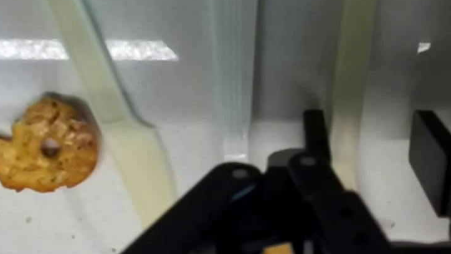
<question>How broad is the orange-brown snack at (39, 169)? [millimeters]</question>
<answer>28 mm</answer>
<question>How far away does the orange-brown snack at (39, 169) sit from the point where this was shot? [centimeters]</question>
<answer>16.1 cm</answer>
